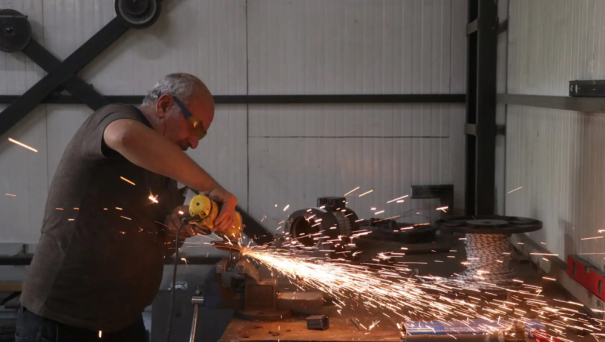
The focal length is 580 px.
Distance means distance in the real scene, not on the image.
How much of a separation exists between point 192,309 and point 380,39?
2633 mm

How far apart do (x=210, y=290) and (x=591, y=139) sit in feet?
5.84

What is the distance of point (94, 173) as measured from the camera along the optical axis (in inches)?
82.2

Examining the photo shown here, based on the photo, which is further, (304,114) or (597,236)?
(304,114)

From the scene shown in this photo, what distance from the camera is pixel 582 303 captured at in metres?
2.57

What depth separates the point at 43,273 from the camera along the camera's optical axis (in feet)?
7.01

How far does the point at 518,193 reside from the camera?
3.77m

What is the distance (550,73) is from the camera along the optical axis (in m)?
3.08

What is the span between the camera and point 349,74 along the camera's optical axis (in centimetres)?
487

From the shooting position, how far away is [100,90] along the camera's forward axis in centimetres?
499

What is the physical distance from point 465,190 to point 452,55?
3.68ft

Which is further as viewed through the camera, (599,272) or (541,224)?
(541,224)

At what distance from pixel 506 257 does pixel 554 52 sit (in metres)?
1.10

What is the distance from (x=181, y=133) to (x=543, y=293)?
181 cm

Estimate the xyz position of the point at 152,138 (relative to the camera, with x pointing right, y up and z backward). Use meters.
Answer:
(-0.47, 0.10, -1.83)

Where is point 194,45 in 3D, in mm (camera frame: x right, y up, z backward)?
(-914, 1060, -4914)

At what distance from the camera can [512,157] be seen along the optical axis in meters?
3.91

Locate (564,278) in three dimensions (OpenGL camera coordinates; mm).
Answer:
(1284, -527, -2852)

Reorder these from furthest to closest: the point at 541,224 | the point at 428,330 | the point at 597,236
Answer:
the point at 541,224, the point at 597,236, the point at 428,330

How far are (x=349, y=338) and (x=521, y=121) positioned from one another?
216 cm

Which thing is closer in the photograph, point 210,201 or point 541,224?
point 210,201

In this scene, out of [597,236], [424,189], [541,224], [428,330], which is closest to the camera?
[428,330]

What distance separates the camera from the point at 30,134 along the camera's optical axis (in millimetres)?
5020
